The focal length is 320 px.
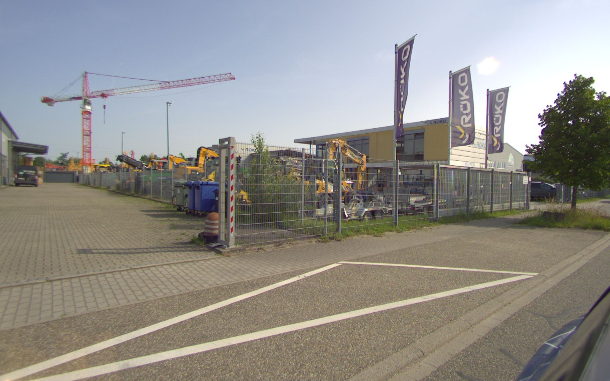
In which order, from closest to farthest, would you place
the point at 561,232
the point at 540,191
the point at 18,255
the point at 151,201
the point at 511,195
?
the point at 18,255, the point at 561,232, the point at 511,195, the point at 151,201, the point at 540,191

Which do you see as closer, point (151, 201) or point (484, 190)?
point (484, 190)

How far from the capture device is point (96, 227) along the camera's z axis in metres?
8.81

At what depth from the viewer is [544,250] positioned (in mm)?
7168

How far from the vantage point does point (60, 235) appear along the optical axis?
7.49 metres

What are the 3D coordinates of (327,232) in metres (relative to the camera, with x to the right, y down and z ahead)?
(0.66, 1.10, 7.84)

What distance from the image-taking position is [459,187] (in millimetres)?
12853

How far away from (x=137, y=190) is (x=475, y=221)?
24745 millimetres

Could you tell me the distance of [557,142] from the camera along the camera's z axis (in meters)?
12.5

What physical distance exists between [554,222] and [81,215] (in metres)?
17.2

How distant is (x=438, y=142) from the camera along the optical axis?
32872 millimetres

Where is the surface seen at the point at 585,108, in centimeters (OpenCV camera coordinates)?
(1116, -297, 1236)

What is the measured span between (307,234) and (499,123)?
41.2 feet

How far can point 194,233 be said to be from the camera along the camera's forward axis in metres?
8.21

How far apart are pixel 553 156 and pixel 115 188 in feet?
121

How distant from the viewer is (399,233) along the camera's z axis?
8619 mm

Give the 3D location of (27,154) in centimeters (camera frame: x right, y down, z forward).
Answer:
(-4995, -563, 5767)

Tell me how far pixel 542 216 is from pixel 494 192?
8.93 feet

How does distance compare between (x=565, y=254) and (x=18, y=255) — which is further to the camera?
(x=565, y=254)

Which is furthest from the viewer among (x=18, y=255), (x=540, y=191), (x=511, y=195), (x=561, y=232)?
(x=540, y=191)

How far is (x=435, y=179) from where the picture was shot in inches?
435

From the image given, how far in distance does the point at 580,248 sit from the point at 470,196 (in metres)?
5.21

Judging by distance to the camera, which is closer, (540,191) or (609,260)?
(609,260)
